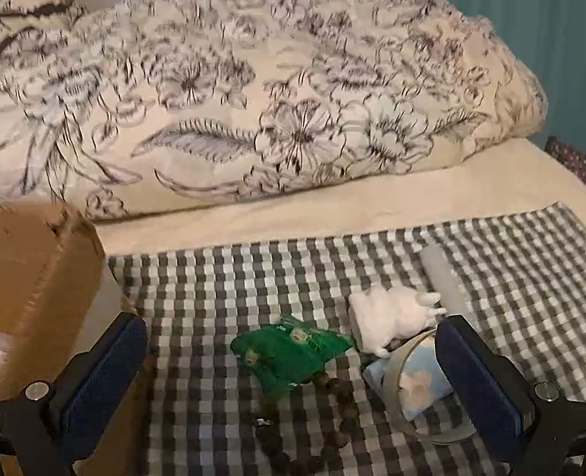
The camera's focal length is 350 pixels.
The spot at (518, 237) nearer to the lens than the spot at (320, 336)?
No
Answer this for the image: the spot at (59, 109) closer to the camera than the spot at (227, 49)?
Yes
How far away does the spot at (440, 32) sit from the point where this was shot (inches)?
18.6
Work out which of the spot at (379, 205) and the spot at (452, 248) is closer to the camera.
spot at (452, 248)
